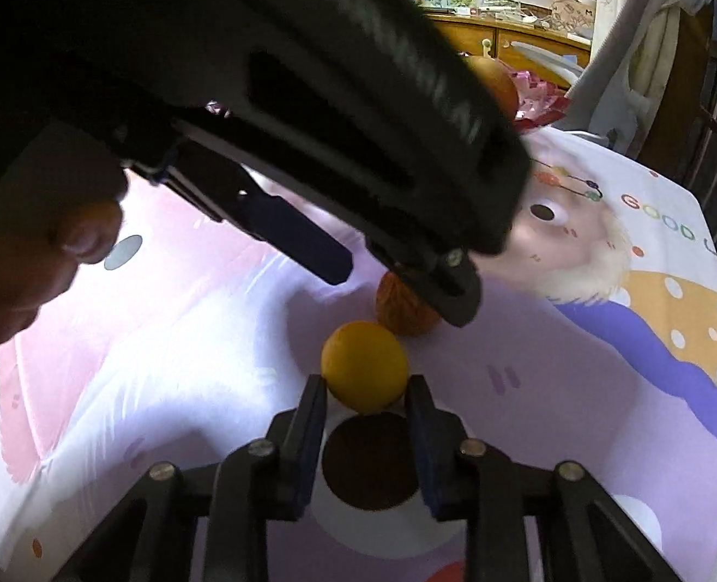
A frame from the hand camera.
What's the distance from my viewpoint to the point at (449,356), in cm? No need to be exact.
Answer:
That's 14 centimeters.
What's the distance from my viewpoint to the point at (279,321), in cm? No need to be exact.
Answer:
That's 16 centimeters.
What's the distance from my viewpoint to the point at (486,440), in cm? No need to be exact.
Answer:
That's 11 centimeters.
